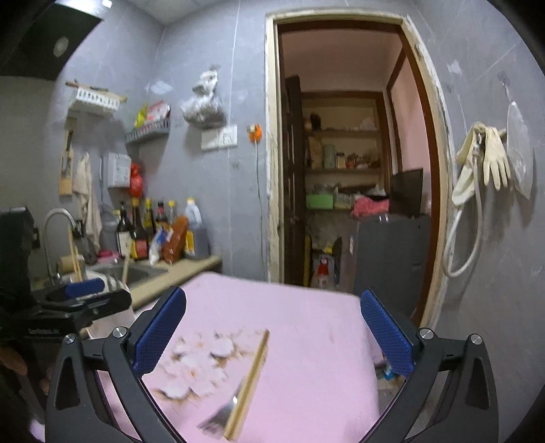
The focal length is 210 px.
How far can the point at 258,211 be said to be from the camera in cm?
81.5

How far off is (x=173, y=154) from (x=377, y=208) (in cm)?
150.5

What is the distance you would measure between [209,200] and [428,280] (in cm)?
104.0

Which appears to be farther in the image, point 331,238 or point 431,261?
point 331,238

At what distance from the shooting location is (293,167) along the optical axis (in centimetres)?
147.6

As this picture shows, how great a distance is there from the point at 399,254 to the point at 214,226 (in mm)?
987

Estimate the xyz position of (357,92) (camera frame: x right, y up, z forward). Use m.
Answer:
(0.884, 1.361, 1.662)

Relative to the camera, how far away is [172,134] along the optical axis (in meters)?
0.88

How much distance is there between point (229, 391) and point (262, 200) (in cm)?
67.4

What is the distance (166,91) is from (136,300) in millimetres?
1051

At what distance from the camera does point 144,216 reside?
2.782 ft

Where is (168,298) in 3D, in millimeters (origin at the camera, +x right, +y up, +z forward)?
(-51, -35, 92)

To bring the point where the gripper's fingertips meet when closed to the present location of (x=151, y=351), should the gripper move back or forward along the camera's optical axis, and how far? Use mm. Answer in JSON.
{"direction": "back", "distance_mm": 64}

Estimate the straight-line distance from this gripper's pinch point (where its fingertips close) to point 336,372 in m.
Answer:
0.23

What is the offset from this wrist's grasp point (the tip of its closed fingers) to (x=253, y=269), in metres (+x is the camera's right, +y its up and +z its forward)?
(-0.072, -0.136, 0.725)

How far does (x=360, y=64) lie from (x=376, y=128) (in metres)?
0.70

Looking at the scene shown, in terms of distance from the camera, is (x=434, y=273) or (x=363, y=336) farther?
(x=434, y=273)

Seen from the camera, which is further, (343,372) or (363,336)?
(363,336)

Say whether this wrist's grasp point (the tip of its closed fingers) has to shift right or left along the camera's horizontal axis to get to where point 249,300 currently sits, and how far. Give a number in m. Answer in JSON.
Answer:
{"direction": "left", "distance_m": 0.052}

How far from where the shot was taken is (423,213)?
0.99 metres

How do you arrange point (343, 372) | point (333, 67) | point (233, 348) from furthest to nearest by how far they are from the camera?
1. point (333, 67)
2. point (233, 348)
3. point (343, 372)

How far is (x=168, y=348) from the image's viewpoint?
0.29m

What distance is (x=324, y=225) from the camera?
203.6 centimetres

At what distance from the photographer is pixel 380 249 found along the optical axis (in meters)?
1.03

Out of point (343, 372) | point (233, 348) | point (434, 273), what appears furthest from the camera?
point (434, 273)

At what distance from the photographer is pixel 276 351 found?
0.31m

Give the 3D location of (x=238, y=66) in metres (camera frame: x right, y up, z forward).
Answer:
(-0.145, 0.736, 0.745)
